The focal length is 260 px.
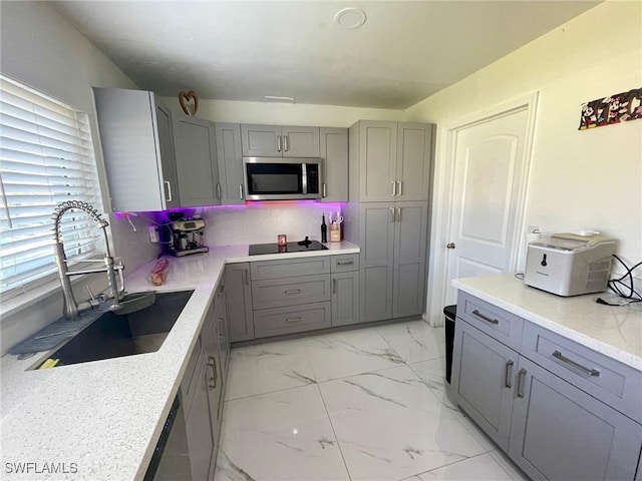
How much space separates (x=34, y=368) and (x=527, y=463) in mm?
2123

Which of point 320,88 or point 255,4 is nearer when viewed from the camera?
point 255,4

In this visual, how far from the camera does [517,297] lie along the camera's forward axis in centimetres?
138

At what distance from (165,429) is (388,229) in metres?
2.33

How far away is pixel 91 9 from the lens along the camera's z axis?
4.33ft

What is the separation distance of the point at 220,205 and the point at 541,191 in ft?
8.62

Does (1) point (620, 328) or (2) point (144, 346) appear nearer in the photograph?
(1) point (620, 328)

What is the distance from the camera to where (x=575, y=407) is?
107 centimetres

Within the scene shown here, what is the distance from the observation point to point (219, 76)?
2.12m

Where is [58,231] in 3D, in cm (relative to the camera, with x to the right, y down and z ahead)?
(-115, -4, 116)

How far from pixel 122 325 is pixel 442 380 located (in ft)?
7.24

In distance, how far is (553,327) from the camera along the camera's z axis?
1.11 meters

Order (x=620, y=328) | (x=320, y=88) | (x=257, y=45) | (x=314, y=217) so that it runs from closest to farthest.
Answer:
1. (x=620, y=328)
2. (x=257, y=45)
3. (x=320, y=88)
4. (x=314, y=217)

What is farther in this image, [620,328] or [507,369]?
[507,369]

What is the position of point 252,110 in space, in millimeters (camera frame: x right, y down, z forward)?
(-708, -1338, 2727)

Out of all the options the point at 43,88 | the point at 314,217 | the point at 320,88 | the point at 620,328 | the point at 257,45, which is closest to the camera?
the point at 620,328

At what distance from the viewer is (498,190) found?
6.72 ft

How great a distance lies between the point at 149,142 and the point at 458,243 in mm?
2650

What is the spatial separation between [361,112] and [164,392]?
3052mm

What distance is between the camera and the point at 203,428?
120 centimetres

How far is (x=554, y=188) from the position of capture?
1625 mm

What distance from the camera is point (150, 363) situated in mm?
907

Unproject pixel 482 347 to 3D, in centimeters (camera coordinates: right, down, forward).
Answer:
(92, 61, 151)
